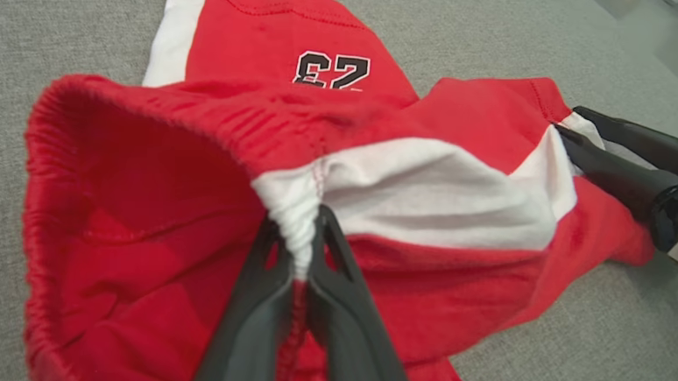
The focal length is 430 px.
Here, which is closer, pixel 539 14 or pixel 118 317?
pixel 118 317

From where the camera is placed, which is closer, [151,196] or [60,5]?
[151,196]

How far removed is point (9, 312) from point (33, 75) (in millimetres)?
93

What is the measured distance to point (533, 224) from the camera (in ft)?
0.432

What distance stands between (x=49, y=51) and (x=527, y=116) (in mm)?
229

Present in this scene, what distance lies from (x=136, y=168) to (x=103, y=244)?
0.95 inches

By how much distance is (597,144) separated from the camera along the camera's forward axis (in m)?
0.272

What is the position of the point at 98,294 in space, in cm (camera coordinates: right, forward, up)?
(-6.6, 11.0, -2.9)

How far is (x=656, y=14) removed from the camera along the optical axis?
2.019m

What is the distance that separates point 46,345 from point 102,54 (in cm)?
12.6

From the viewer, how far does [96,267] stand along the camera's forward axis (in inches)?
4.34

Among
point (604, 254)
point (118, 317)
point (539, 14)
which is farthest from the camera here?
point (539, 14)

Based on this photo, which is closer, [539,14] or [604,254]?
[604,254]

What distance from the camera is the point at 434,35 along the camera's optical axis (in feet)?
0.956

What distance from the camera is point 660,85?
0.435m

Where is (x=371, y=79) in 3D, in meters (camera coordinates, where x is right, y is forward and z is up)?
(0.015, 0.198, 0.051)

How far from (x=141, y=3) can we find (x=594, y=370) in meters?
0.269

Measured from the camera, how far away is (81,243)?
0.110 metres

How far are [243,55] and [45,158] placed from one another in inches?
4.24

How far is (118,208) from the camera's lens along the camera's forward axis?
0.114m

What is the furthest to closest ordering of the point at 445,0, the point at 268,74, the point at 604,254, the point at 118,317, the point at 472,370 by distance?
1. the point at 445,0
2. the point at 604,254
3. the point at 268,74
4. the point at 472,370
5. the point at 118,317

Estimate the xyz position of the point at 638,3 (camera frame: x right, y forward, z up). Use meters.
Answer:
(1.321, 2.010, 0.832)

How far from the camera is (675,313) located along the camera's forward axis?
0.249 meters
